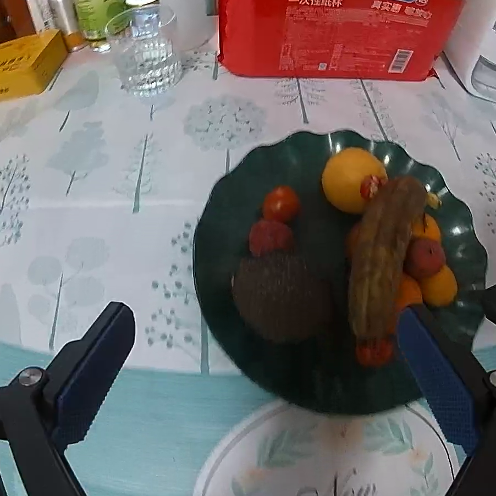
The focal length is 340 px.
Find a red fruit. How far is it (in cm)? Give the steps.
Position in the image: (268, 236)
Edges: (248, 240), (291, 232)
Size in the image = √((291 − 248)² + (240 − 232)²) = 44 px
Real size ≈ 3.2 cm
Distance from the camera = focal length × real size ÷ size in the image = 340 × 3.2 ÷ 44 = 24.7 cm
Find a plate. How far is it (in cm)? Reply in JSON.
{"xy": [317, 373], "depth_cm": 21.7}
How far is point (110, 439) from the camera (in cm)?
18.9
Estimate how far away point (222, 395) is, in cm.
21.5
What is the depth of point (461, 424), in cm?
6.2
